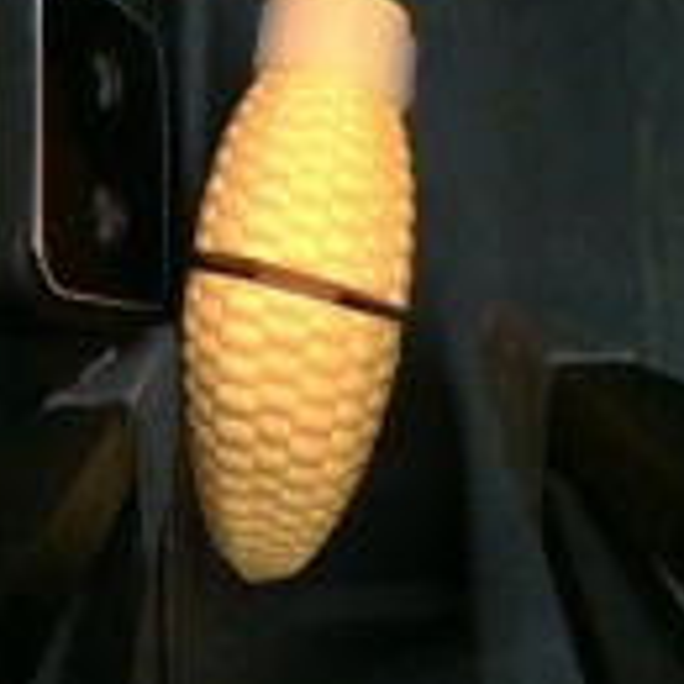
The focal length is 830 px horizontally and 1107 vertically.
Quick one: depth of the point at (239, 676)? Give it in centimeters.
16.0 cm.
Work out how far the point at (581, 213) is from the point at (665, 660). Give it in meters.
0.076 m.
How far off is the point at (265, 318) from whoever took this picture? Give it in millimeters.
131 mm.
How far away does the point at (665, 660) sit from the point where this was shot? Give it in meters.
0.113 m.
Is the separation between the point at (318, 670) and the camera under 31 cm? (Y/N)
Y.
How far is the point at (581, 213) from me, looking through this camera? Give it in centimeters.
16.9 cm.
